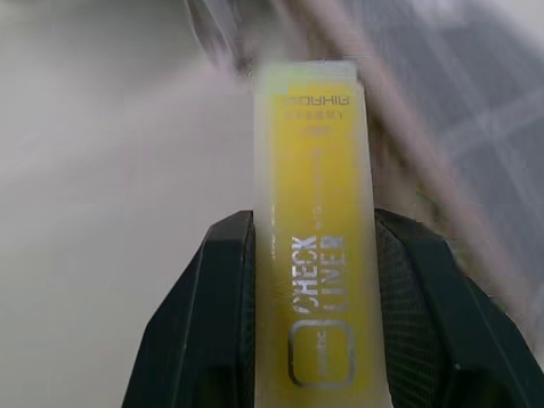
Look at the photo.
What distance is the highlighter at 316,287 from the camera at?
0.081 m.
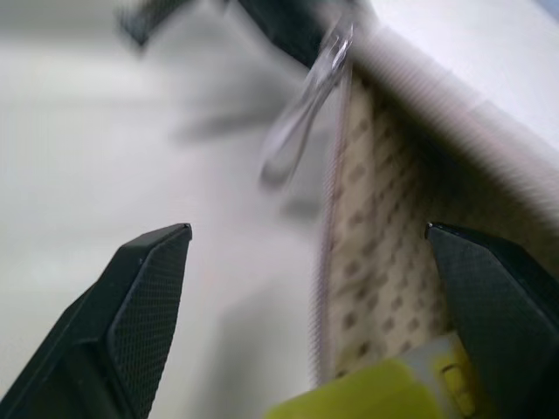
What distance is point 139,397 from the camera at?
0.066 m.
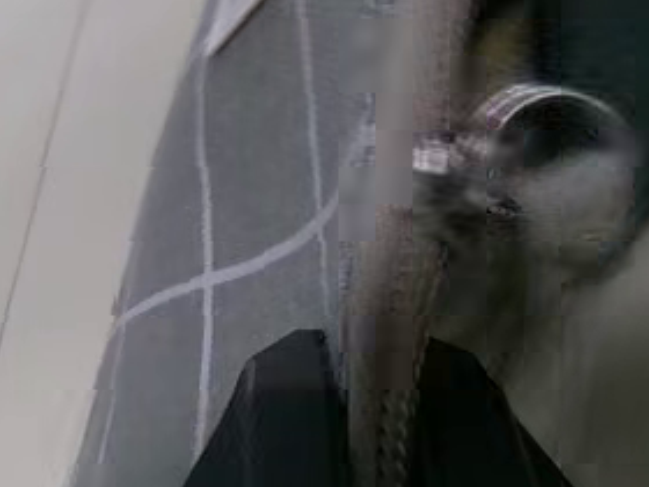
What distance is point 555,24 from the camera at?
0.069 m.
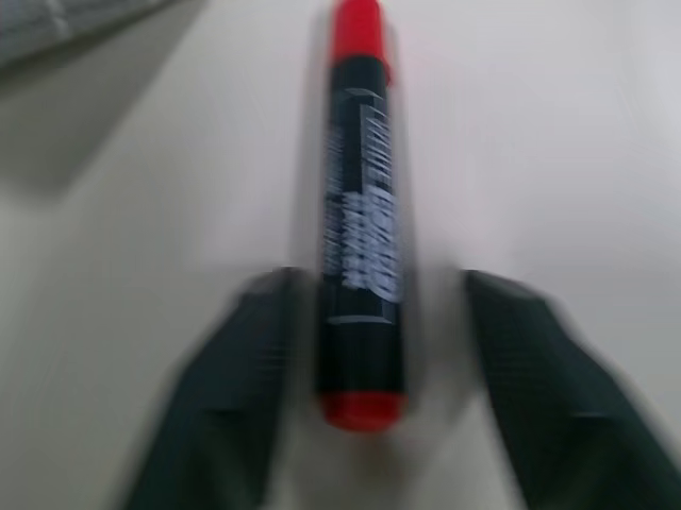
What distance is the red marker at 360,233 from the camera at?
0.093 m.
